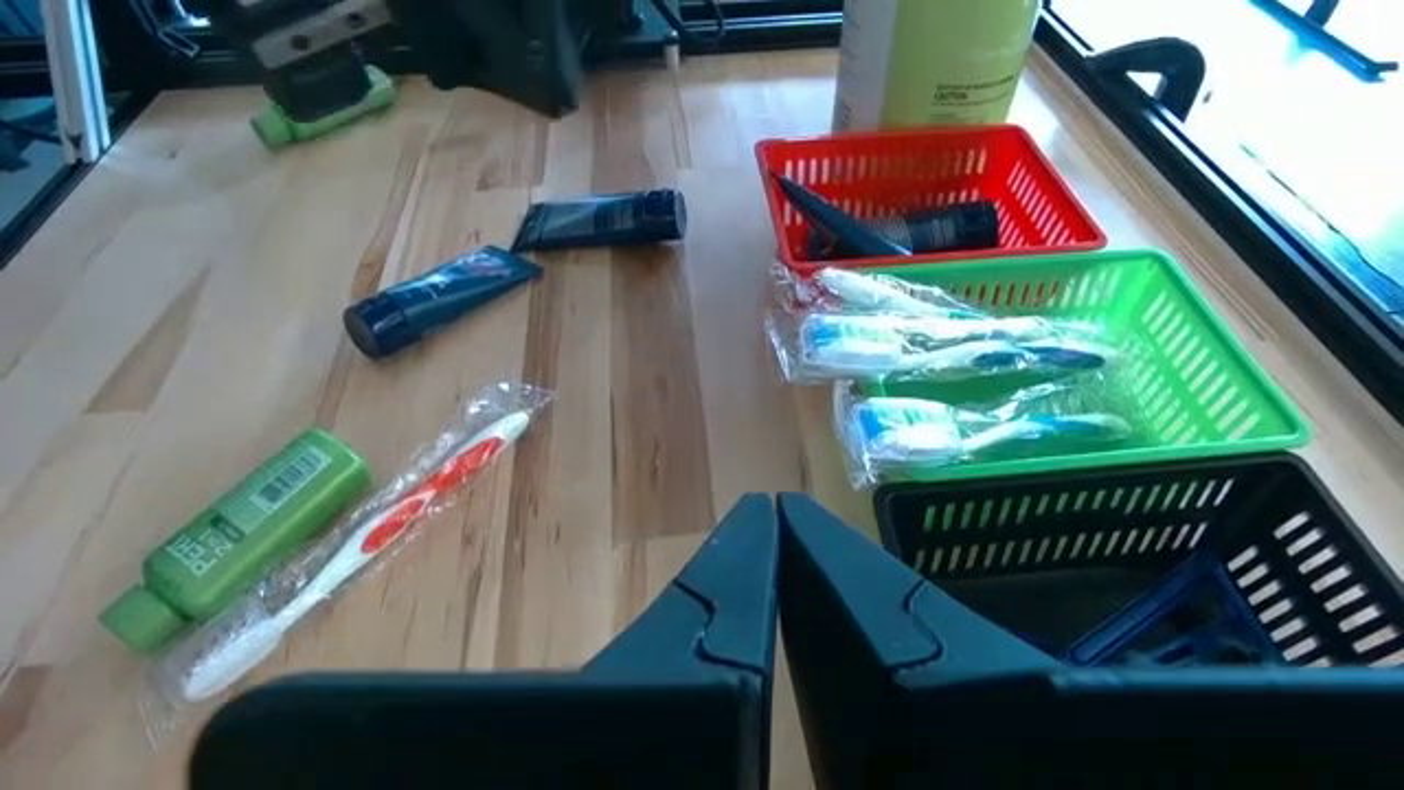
The physical width of the green bottle at [286, 503] comes out to 3.4 cm.
The scene depth at the green basket at [1192, 391] is 29.5 cm.
Between the red basket at [885, 174] and the green bottle at [286, 503], the one that lies farther from the camera is the red basket.
